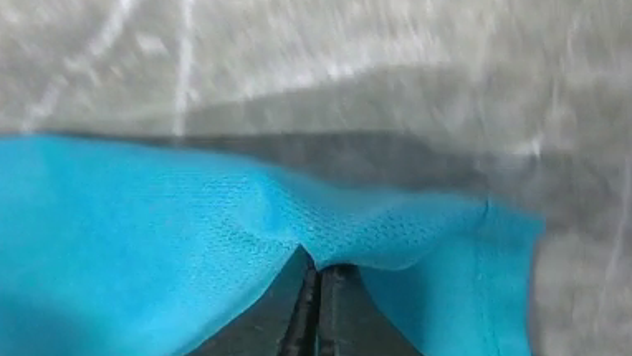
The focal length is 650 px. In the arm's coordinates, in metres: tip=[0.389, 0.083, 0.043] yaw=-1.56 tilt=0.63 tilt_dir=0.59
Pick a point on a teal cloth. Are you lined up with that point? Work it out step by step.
Teal cloth: pixel (15, 250)
Spot straight below the gripper: (372, 206)
Error right in the picture ≈ -0.134 m
Error up in the picture ≈ -0.037 m
Picture right, in the arm's axes = (cos(yaw), sin(yaw)) = (cos(-1.56), sin(-1.56)) = (0.011, -1.000)
Picture up, in the arm's axes = (-sin(yaw), cos(yaw)) = (1.000, 0.011)
Move = error right × picture right + error up × picture up = -0.134 × (0.011, -1.000) + (-0.037) × (1.000, 0.011) = (-0.038, 0.134) m
Goal = tip + move = (0.389, 0.083) + (-0.038, 0.134) = (0.351, 0.217) m
Distance to move = √((-0.038)² + 0.134²) = 0.139 m
Lined up (within 0.02 m)? 0.139 ≥ 0.02, so no
